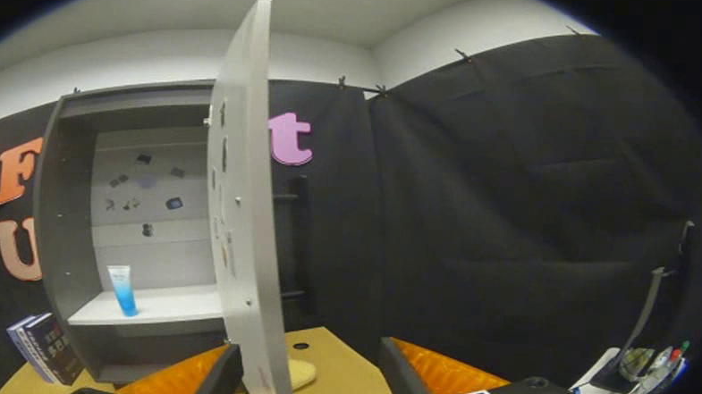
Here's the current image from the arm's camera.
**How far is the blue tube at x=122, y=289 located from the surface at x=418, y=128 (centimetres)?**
Approx. 129.2 centimetres

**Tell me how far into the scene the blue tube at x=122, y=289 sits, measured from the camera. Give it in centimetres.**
Approx. 40.6 centimetres

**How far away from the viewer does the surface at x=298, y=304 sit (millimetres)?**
Approx. 1099 millimetres

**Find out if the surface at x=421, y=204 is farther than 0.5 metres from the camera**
Yes

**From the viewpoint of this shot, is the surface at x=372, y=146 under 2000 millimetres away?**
Yes

